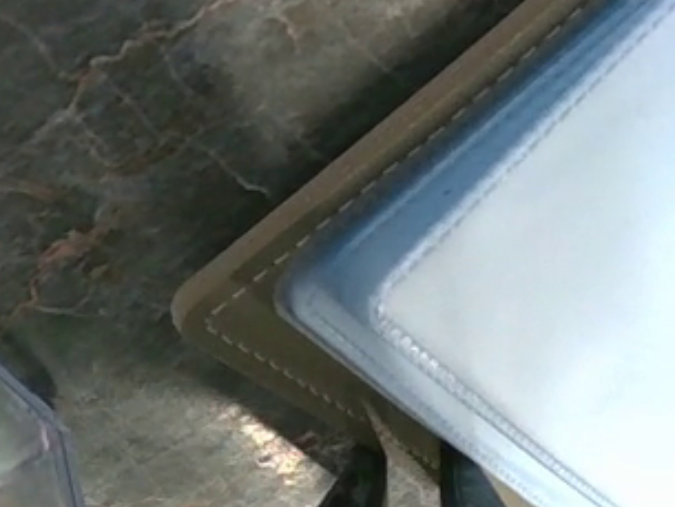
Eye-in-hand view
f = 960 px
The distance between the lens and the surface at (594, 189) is 4 inches.
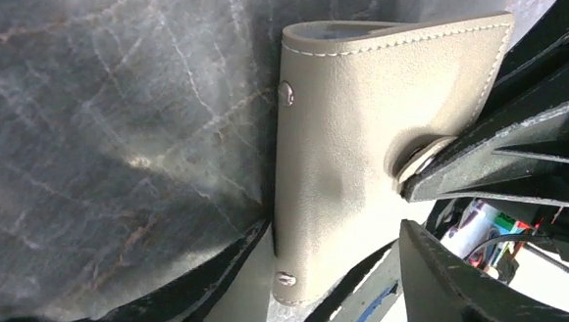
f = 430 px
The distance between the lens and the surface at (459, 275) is 3 inches.
